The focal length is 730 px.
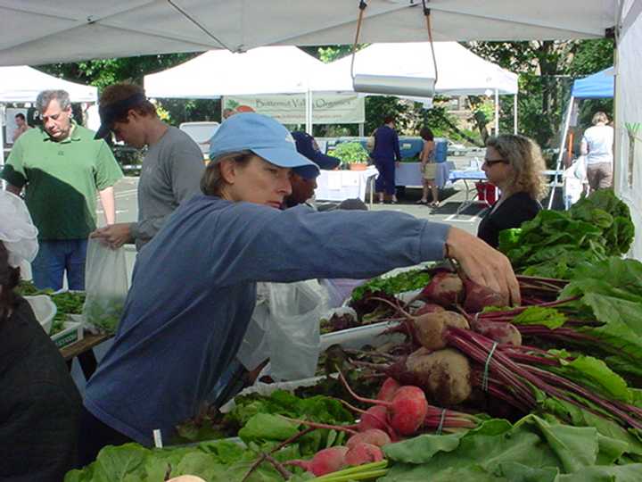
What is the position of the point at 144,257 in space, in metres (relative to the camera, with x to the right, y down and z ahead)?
(-0.49, 0.05, 2.06)

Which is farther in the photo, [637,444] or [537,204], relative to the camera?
[537,204]

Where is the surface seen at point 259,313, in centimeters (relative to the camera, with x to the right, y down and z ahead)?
(-23, 27, 270)

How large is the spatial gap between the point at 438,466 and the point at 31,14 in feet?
15.1

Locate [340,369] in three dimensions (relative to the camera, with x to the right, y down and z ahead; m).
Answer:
(0.05, 0.35, 1.97)

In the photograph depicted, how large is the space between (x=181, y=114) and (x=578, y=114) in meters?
17.3

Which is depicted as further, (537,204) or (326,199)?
(326,199)

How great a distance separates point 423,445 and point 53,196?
4.51m

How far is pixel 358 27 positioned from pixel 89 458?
3474mm

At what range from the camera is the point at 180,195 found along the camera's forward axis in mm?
4016

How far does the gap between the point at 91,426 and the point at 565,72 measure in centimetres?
2637

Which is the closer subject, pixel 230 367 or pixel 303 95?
pixel 230 367

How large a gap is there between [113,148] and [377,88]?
24836 mm

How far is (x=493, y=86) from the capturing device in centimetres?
1299

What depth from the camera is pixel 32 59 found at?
220 inches

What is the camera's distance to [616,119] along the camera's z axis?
5.24m

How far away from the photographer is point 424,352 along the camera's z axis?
5.66 ft

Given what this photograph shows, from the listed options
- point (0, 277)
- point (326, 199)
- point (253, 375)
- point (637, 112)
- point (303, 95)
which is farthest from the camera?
point (303, 95)

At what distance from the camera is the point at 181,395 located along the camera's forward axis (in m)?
2.08

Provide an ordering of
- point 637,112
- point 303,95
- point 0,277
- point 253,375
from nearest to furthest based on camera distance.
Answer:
point 0,277, point 253,375, point 637,112, point 303,95

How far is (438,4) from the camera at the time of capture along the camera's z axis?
481 cm

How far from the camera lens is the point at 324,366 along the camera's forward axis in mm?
2555

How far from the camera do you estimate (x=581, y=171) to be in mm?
12500
